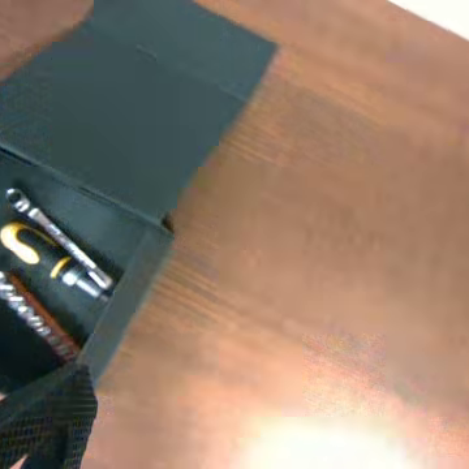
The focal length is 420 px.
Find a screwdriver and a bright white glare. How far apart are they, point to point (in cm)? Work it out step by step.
Screwdriver: pixel (29, 242), depth ~ 40.6 cm
Bright white glare: pixel (297, 444), depth ~ 43.8 cm
Offset across the image ~ 33.4 cm
Depth offset = 43.8 - 40.6 = 3.2 cm
Straight-line distance = sqrt(offset across the image**2 + depth offset**2) = sqrt(33.4**2 + 3.2**2) = 33.6 cm
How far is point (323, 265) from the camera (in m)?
0.462
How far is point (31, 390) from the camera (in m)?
0.078
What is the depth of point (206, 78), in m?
0.472
